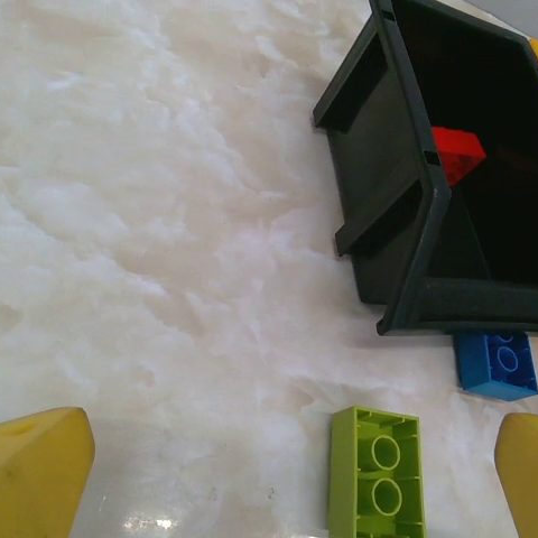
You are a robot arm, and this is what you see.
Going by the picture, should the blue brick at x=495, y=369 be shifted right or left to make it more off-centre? right
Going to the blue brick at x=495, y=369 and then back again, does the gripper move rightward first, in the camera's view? yes
